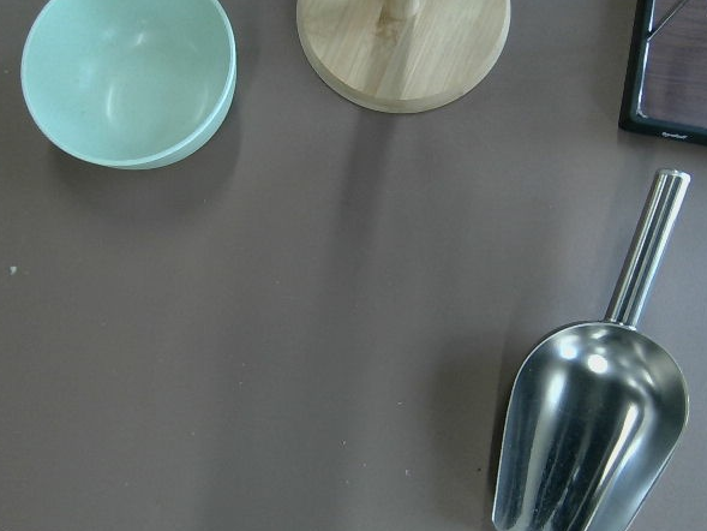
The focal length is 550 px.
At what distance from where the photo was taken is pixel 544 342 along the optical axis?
0.322m

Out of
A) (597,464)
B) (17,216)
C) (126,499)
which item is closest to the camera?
(597,464)

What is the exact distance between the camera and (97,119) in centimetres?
37.6

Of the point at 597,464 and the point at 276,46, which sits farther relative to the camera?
the point at 276,46

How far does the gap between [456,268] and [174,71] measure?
0.781 ft

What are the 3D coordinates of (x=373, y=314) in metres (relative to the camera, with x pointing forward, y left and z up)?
(0.368, -0.014, -0.032)

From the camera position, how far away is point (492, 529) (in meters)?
0.346

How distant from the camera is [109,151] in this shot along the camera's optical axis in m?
0.362

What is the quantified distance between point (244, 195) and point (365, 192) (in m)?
0.084

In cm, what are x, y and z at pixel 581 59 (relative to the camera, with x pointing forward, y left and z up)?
(38.7, -15.9, 14.4)

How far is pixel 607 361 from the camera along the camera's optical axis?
33.2 centimetres

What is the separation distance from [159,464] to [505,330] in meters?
0.242

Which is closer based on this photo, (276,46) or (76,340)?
(76,340)

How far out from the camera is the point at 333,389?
1.189ft

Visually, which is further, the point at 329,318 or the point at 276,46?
the point at 276,46

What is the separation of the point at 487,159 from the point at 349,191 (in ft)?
0.318

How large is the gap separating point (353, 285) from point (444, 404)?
0.319 feet

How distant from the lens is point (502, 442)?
336mm

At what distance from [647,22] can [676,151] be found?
9.1 cm

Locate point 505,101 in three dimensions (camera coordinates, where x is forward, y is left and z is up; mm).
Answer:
(385, -106, 114)

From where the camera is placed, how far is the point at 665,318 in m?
0.360

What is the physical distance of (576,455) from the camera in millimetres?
331

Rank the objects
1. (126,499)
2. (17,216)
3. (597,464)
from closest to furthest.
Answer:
1. (597,464)
2. (126,499)
3. (17,216)
